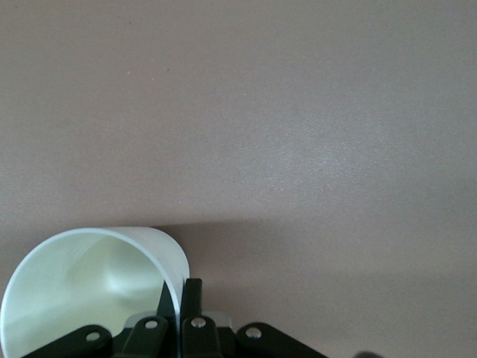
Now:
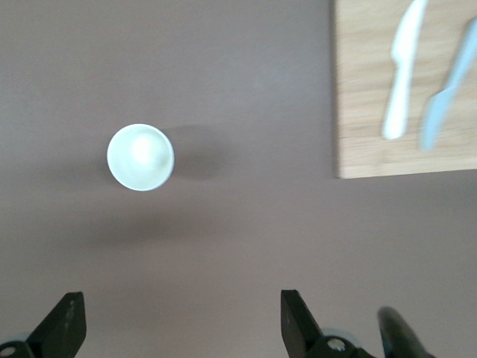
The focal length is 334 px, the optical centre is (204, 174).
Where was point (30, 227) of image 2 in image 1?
out of view
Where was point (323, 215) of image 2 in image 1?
out of view
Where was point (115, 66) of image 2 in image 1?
[76, 97]
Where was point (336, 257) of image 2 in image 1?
out of view
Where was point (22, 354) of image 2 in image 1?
on the gripper
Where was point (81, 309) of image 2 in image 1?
on the gripper
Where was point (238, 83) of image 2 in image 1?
[329, 123]
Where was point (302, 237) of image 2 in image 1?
out of view
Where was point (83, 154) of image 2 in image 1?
out of view
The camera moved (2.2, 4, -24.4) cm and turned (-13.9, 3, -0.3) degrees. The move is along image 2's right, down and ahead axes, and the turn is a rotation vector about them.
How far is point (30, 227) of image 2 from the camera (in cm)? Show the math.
Match in image 1: out of view, so can't triangulate
Depth by eye ~ 48.2 cm
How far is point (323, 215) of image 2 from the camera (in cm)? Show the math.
Match in image 1: out of view, so can't triangulate
Depth by eye ~ 46.7 cm
